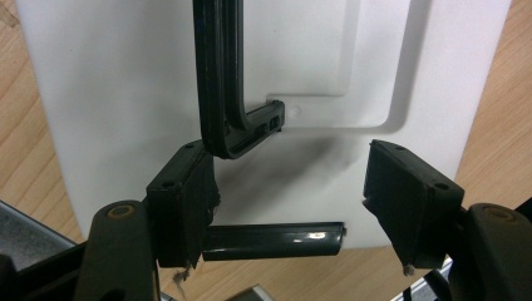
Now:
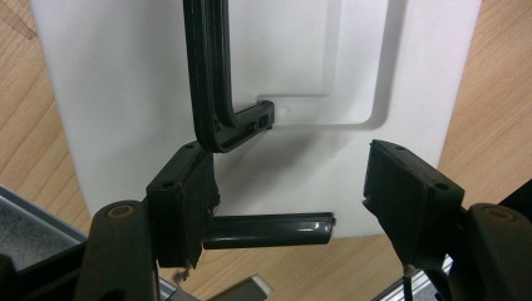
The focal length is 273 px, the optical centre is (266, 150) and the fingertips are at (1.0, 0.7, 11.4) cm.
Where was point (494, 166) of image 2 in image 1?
[510, 172]
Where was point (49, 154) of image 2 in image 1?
[34, 155]
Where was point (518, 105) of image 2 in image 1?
out of view
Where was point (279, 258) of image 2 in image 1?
[281, 269]
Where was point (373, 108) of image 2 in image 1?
[390, 110]
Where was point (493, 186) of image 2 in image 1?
[507, 193]
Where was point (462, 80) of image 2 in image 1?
[485, 82]
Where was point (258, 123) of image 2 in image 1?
[269, 125]
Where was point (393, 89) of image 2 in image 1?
[413, 90]
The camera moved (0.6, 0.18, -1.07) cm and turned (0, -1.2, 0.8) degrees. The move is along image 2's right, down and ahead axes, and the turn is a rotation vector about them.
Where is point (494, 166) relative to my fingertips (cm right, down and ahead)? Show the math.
Same point in image 1: (510, 172)
Lens distortion: small
Without the rotation = (510, 172) rotated by (0, 1.2, -0.8) degrees = (521, 169)
Parallax in x = 521 - 494 = 27 px
Pixels from centre = 521 - 266 = 255 px
Depth = (focal length · move right - pixels from centre · move ahead) / parallax = (273 · 0.6 - 255 · (-1.07)) / 27 = (163.8 - (-272.85)) / 27 = 436.65 / 27 = 16.2 cm
Right of the camera ≈ 13.7 cm
Down from the camera ≈ 0.9 cm
From the fingertips = (right, down, depth) - fingertips = (13.7, 0.9, 16.2) - (1.0, 0.7, 11.4) = (12.7, 0.2, 4.8) cm
Between the fingers? no
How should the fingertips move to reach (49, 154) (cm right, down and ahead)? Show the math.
Same point in image 1: (34, 155)
Lens distortion: small
Without the rotation = (34, 155) rotated by (0, 1.2, -0.8) degrees = (44, 158)
Parallax in x = 44 - 49 = -5 px, too small to triangulate
Depth ≈ 14.3 cm
Right of the camera = (x - centre x) · depth / focal length = (49 - 266) · 14.3 / 273 = -11.4 cm
Down from the camera = (y - centre y) · depth / focal length = (154 - 150) · 14.3 / 273 = 0.2 cm
From the fingertips = (right, down, depth) - fingertips = (-11.4, 0.2, 14.3) - (1.0, 0.7, 11.4) = (-12.4, -0.5, 2.9) cm
Between the fingers? no
